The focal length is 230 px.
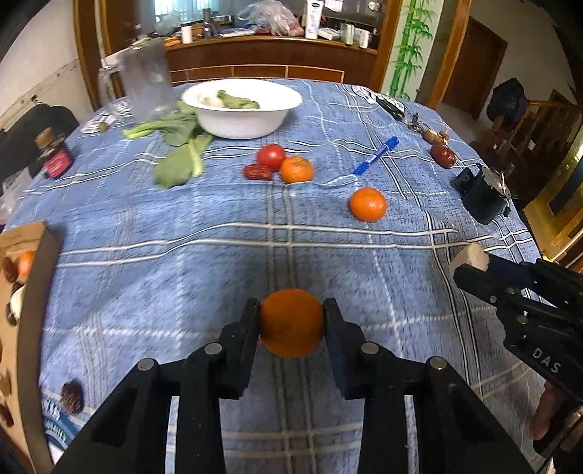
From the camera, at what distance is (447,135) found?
0.947 feet

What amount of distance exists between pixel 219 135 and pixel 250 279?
185 millimetres

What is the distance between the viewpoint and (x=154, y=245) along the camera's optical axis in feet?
0.562

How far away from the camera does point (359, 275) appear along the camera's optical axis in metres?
0.173

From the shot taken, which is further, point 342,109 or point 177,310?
point 342,109

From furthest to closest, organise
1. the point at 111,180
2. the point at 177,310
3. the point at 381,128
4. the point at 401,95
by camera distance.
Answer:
1. the point at 401,95
2. the point at 381,128
3. the point at 111,180
4. the point at 177,310

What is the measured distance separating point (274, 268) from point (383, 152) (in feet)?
0.720

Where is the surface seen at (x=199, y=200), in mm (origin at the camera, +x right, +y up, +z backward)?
(-85, 34, -199)

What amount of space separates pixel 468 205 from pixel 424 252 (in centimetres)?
12.6

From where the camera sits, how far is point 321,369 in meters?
0.131

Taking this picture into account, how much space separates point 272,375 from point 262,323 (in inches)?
2.07

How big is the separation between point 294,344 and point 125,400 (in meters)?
0.077

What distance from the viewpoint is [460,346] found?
137mm

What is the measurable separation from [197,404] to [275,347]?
0.059 metres

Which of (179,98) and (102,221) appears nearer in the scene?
(102,221)

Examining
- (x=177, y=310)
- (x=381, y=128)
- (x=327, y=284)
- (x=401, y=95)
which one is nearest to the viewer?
(x=177, y=310)

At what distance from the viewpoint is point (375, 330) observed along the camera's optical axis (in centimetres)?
14.7

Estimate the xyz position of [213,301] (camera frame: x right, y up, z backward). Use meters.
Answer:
(-0.055, -0.045, -0.151)

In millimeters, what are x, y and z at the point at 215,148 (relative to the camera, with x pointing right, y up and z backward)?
(-91, 107, -253)

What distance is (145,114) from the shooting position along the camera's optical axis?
0.269 m

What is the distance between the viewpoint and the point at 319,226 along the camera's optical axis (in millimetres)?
194

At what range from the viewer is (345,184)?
0.219m

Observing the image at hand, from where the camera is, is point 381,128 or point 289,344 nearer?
point 289,344
